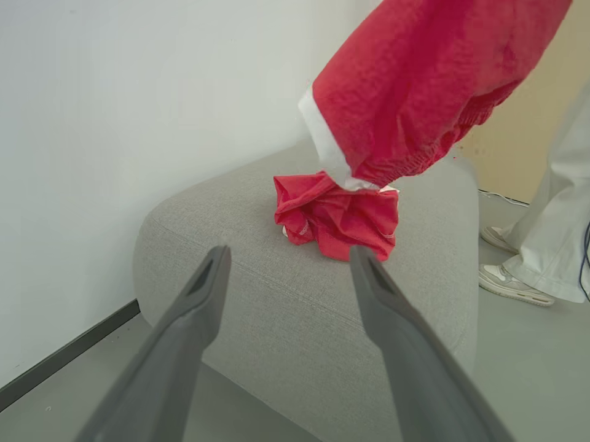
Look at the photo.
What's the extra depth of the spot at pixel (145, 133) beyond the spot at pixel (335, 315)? 17.2 cm
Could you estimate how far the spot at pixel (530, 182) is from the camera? 161.1 cm
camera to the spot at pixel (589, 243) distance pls 75.4 cm
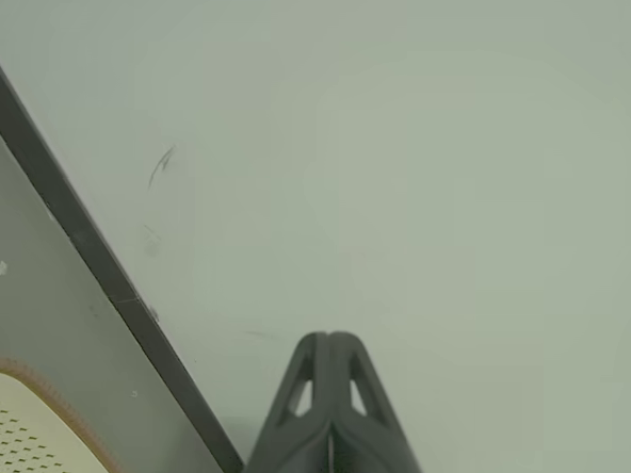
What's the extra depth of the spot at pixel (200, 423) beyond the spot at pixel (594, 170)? 30.7 cm
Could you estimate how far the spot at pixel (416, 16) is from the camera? 48.4 cm
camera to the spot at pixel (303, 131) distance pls 55.8 cm
